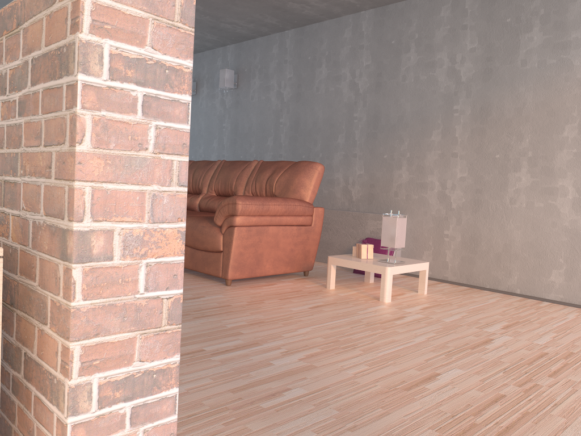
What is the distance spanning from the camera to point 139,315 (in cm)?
85

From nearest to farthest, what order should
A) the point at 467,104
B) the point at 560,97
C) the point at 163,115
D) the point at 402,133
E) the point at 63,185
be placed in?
the point at 63,185 < the point at 163,115 < the point at 560,97 < the point at 467,104 < the point at 402,133

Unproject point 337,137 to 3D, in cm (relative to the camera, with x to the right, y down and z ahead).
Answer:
(48, -82, 511)

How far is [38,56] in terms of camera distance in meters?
0.86

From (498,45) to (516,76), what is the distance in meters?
0.30

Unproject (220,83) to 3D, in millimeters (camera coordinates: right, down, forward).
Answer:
(-853, -1654, 6175)

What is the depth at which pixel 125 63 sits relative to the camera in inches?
31.3

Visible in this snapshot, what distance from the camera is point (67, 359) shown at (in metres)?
0.78

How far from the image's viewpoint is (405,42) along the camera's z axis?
4546 millimetres

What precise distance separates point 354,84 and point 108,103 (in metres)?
4.41

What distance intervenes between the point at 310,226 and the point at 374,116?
55.8 inches

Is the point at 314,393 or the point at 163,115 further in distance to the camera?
the point at 314,393

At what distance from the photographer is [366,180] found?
15.9ft

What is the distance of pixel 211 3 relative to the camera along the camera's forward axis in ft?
16.1

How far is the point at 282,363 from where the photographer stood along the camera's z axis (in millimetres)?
2096

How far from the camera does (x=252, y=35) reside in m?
5.87

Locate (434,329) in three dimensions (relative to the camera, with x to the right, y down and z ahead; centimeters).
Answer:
(79, 61, 276)

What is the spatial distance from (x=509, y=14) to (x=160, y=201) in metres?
3.91

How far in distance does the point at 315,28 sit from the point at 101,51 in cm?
490

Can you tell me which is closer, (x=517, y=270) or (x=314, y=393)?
(x=314, y=393)

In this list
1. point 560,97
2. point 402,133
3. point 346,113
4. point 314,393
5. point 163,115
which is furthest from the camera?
point 346,113

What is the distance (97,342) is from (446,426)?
1233 mm

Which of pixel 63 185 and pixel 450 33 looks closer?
pixel 63 185
